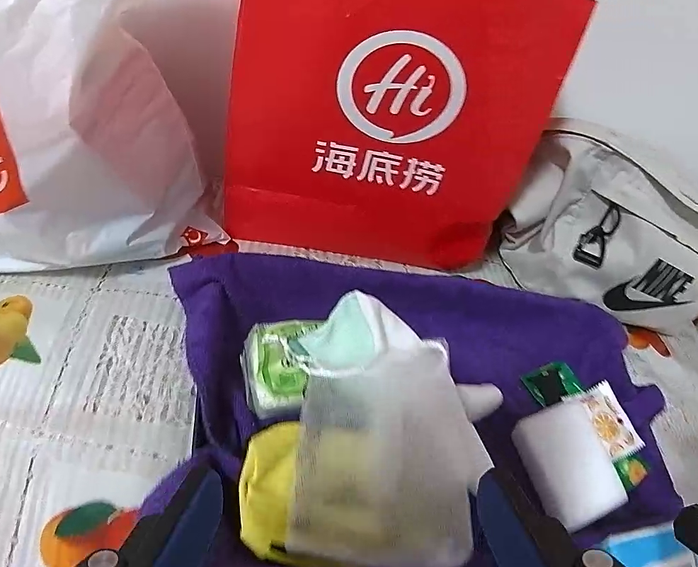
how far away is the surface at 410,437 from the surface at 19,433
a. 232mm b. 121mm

a

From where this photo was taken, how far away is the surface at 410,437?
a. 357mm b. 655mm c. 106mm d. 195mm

d

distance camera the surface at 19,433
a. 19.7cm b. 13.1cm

a

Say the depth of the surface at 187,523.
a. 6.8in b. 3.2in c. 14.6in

b

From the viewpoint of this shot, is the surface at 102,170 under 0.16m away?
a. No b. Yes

a

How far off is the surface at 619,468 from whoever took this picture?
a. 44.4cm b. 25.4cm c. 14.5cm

b

